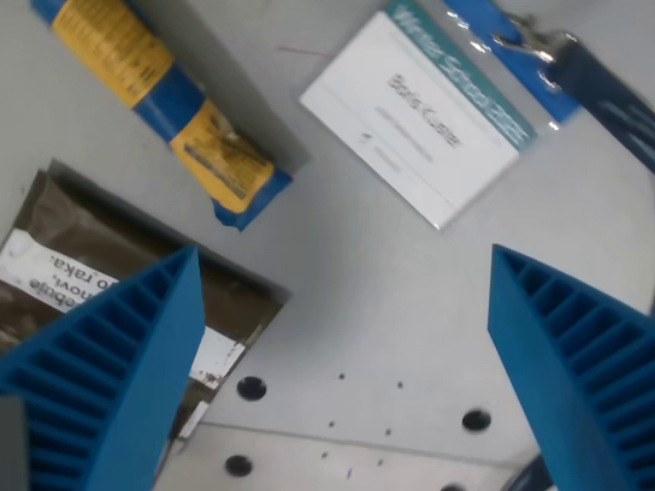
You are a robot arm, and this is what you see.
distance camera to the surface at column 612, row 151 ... 37 centimeters
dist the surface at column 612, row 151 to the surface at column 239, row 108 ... 19 centimeters
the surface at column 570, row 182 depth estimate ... 38 centimeters
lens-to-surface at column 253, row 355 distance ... 43 centimeters
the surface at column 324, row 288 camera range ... 41 centimeters
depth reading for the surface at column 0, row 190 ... 39 centimeters
